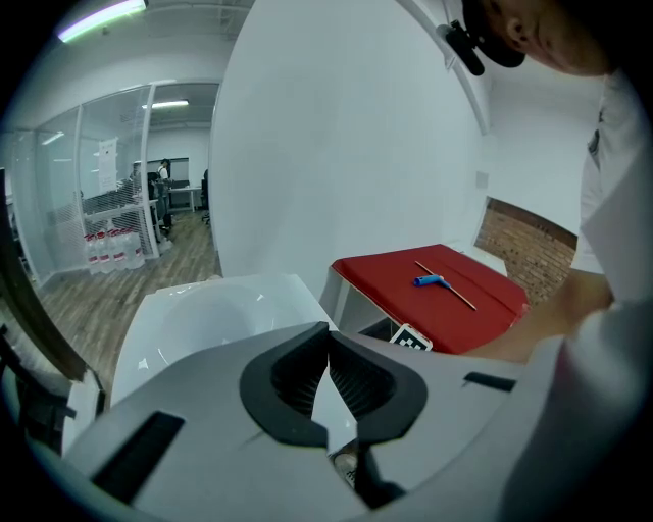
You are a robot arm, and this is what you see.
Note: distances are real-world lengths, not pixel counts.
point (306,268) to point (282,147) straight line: 38.4 centimeters
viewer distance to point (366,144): 44.4 centimeters
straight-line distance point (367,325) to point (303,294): 88.6 centimeters
